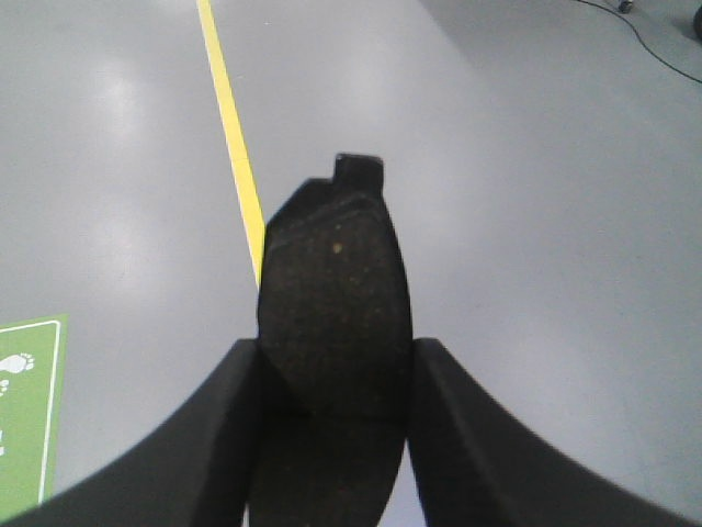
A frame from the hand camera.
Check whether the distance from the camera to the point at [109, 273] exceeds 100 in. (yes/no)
no

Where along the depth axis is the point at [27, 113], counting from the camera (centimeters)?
roughly 185.5 cm

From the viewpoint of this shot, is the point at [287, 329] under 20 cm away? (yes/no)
yes

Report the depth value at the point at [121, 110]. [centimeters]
roughly 187.3 cm

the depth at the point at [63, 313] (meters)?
roughly 1.296 m

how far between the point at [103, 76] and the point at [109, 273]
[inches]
roughly 38.8 in

